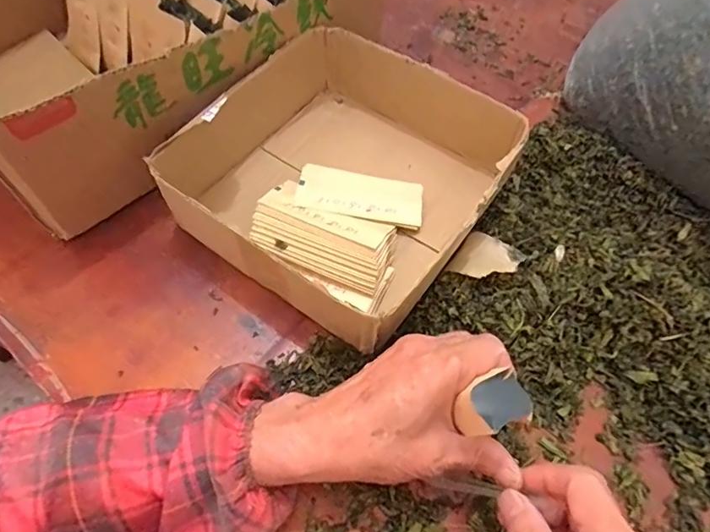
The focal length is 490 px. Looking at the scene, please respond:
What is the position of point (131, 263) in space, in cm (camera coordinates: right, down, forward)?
(-19.2, -0.2, 41.9)

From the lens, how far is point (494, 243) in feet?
1.281

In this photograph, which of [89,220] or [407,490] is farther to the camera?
[89,220]

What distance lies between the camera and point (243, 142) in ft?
1.467

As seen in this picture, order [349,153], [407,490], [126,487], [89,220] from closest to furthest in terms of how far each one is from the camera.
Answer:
[126,487]
[407,490]
[89,220]
[349,153]

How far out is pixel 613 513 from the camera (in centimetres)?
24.6

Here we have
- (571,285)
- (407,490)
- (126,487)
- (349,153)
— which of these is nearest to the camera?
(126,487)

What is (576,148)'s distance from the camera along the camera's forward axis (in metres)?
0.465

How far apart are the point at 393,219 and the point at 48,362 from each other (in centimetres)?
29.4

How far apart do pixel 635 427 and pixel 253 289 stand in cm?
31.1

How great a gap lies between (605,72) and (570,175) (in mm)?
103

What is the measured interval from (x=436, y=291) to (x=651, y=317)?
158 mm

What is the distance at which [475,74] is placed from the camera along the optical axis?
53.5 cm

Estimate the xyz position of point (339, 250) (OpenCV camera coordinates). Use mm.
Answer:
(-12, -12, 388)

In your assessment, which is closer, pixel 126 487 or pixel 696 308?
pixel 126 487

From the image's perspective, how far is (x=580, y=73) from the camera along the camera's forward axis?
0.494 meters

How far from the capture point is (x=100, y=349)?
37.8cm

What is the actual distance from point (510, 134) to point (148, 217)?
32.1cm

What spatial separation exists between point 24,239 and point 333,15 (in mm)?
336

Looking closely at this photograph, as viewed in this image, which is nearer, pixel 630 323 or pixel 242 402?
pixel 242 402

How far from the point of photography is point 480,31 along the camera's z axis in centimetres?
56.5

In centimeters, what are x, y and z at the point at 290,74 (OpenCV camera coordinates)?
(-5.9, -17.4, 44.4)

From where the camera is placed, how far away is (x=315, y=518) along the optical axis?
33.1 centimetres
